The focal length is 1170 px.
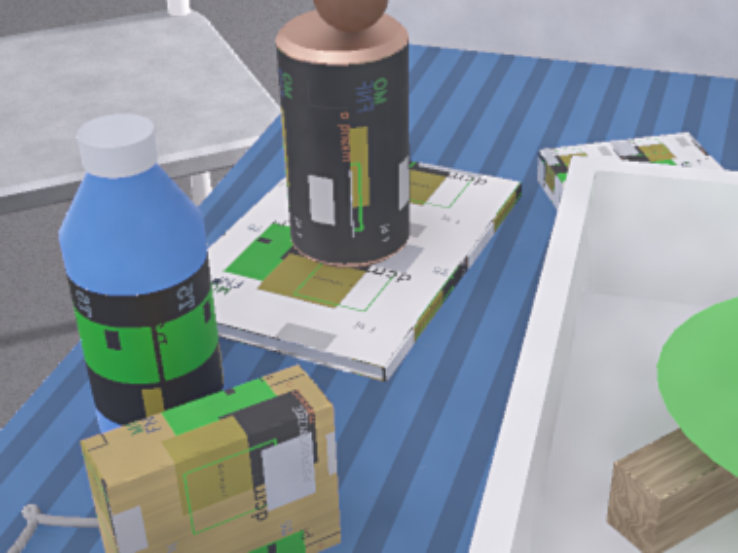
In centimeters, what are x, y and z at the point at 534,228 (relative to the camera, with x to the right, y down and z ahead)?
(9.5, -2.7, 67.8)

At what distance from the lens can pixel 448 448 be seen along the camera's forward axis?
52.1 centimetres

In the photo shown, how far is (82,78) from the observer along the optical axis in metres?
1.408

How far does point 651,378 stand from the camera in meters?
0.554

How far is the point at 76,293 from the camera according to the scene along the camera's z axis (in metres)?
0.487

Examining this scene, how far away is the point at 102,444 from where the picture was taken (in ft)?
1.369

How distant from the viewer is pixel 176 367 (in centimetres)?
50.1

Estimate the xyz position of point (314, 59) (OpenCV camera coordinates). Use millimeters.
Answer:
(-26, -103, 565)

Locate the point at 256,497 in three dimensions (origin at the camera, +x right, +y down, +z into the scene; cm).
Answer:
(-4.2, 8.3, 43.7)

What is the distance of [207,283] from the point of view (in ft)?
1.646

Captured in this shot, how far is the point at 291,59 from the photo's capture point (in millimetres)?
573

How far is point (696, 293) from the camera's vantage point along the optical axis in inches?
23.63
